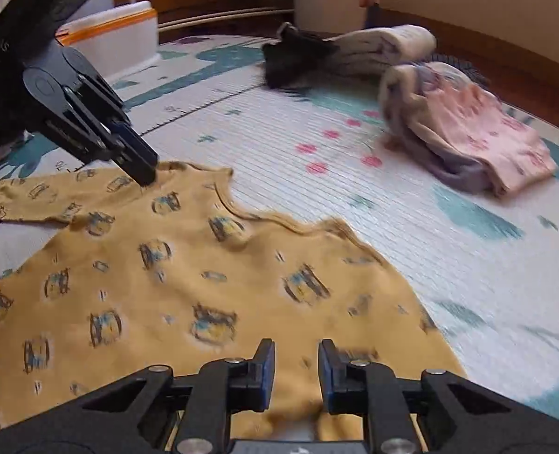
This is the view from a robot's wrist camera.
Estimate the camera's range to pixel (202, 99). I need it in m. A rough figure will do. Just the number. 0.57
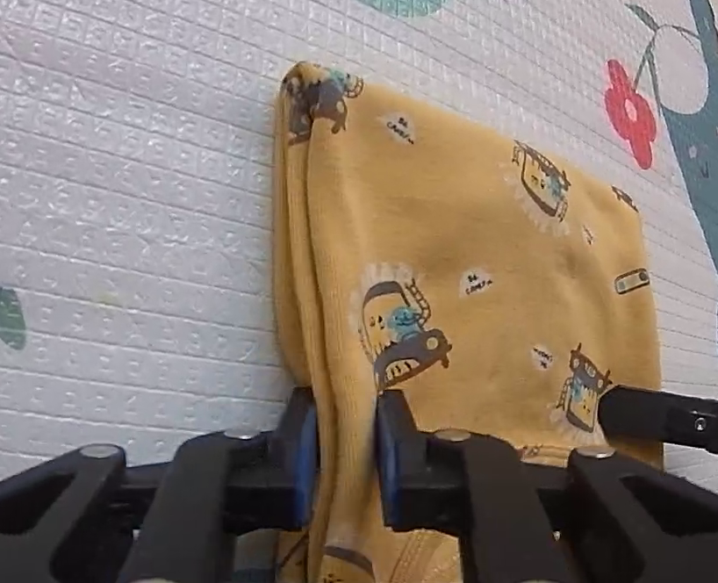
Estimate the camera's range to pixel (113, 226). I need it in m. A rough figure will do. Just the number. 0.14
